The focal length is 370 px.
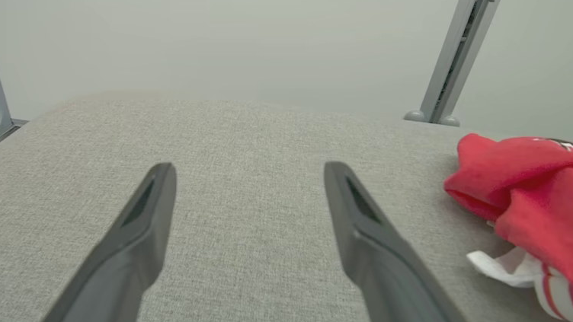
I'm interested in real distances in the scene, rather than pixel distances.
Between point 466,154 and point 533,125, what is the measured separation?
0.619 meters

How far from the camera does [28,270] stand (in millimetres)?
210

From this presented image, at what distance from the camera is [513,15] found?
689mm

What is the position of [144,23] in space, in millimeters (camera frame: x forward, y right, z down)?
(734, -290, -283)

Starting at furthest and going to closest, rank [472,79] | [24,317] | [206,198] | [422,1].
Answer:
[472,79] → [422,1] → [206,198] → [24,317]

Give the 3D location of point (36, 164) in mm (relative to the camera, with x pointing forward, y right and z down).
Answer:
(299, -211, 3)

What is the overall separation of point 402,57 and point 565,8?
287 millimetres

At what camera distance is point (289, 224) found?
10.38 inches

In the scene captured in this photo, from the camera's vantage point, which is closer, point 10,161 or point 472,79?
point 10,161

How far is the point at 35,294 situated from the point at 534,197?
29.3 centimetres

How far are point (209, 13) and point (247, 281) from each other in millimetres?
628

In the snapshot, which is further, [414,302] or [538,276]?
[538,276]

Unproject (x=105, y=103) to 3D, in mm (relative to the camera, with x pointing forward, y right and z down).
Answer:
(414, -208, -66)

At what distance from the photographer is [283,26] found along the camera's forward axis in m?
0.724

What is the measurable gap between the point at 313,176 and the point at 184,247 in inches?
4.97

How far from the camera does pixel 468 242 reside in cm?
27.0

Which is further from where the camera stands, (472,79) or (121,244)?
(472,79)

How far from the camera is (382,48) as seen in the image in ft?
2.426

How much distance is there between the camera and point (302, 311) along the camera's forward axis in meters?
0.210

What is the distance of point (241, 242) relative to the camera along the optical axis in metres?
0.245

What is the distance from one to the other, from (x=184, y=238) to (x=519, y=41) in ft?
2.432

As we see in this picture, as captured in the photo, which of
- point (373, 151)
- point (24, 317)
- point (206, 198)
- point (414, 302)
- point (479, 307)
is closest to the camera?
point (414, 302)

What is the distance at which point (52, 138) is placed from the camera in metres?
0.336
